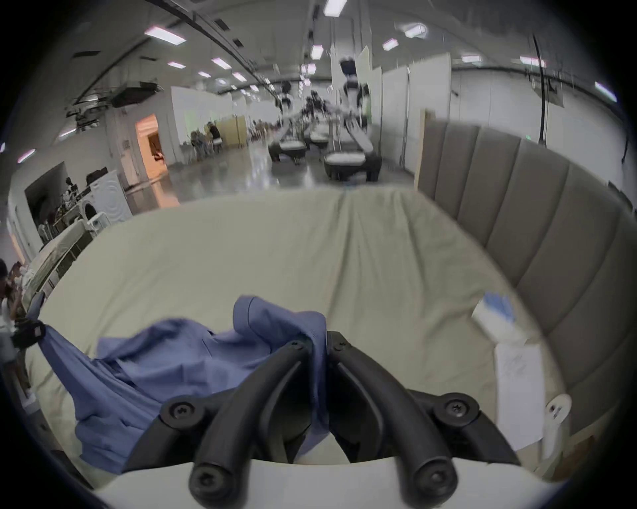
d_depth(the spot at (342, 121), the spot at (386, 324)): 1604 mm.
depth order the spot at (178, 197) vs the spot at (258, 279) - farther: The spot at (178, 197).
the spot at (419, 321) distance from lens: 292 mm.
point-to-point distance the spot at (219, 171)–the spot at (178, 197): 1365 mm.
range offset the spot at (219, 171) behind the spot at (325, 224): 3001 mm.
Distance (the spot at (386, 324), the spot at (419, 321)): 63 mm.
